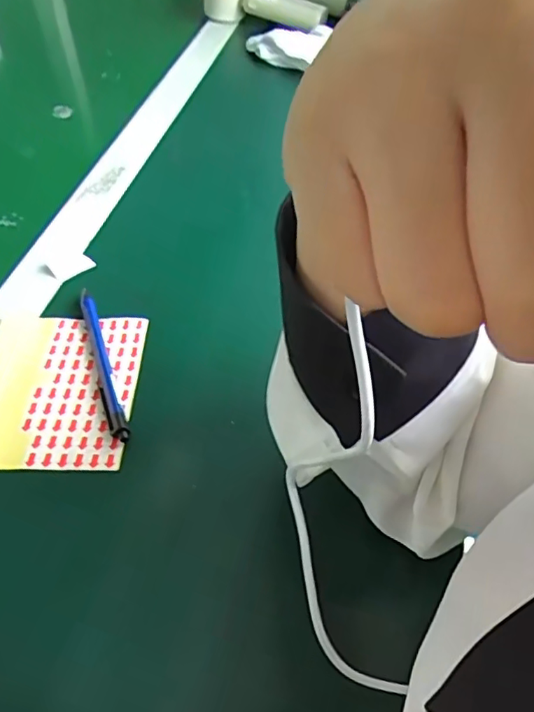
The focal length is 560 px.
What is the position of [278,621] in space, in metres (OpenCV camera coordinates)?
(0.007, 0.147, 0.304)

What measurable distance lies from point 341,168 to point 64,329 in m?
0.33

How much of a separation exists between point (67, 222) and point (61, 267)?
5.5 centimetres

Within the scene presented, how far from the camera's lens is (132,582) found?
30.9 centimetres

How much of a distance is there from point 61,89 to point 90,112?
0.07 metres

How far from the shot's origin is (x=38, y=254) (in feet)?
1.44

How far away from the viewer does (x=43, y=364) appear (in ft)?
1.24

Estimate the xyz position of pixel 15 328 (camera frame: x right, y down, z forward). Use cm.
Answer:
(-17.5, -1.9, 39.8)

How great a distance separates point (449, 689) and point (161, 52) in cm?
124.9

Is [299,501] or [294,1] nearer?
[299,501]

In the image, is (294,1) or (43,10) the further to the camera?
(43,10)

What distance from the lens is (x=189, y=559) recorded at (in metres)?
0.31

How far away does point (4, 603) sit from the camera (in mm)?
295

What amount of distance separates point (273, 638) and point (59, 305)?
0.27m

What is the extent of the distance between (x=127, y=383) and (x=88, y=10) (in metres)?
1.06

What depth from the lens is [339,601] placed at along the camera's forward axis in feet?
0.80

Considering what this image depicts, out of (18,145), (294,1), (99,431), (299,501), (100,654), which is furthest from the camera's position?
(18,145)

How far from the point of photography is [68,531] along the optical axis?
1.031 ft

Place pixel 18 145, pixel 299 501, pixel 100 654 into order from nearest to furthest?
pixel 299 501, pixel 100 654, pixel 18 145

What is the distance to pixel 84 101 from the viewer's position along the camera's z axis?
1227mm

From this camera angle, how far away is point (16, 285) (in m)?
0.42

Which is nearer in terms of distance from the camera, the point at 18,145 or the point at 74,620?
the point at 74,620

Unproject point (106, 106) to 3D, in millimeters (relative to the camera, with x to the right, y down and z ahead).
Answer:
(-343, -532, 1238)
